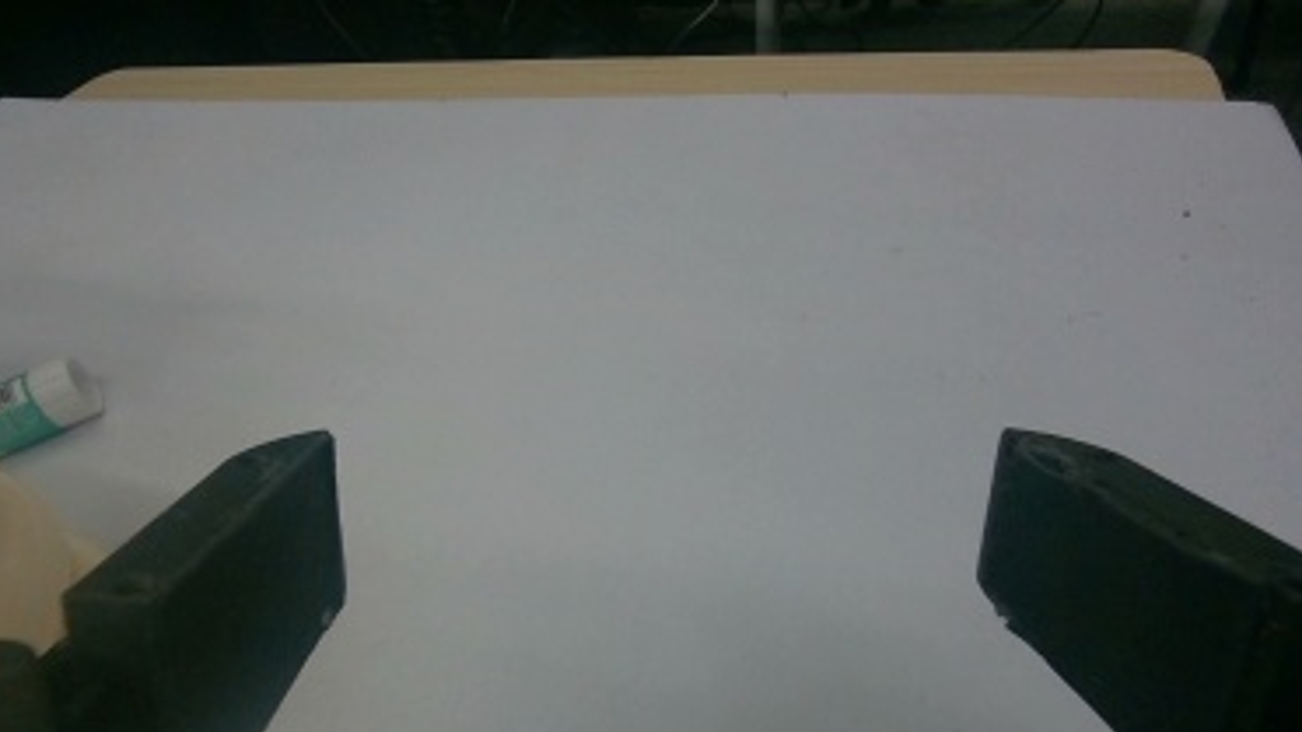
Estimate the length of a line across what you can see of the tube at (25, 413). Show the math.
Actual span ≈ 2.6 cm
Endpoints: (10, 377), (37, 441)
Apparent span = √((37 − 10)² + (441 − 377)²) = 69 px
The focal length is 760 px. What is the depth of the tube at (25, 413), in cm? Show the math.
Depth = focal length × actual span ÷ apparent span = 760 × 2.6 ÷ 69 = 28.6 cm
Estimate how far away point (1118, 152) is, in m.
0.310
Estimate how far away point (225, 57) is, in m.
1.435
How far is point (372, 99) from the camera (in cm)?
51.7
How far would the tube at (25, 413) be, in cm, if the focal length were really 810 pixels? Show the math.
Depth = focal length × actual span ÷ apparent span = 810 × 2.6 ÷ 69 = 30.5 cm
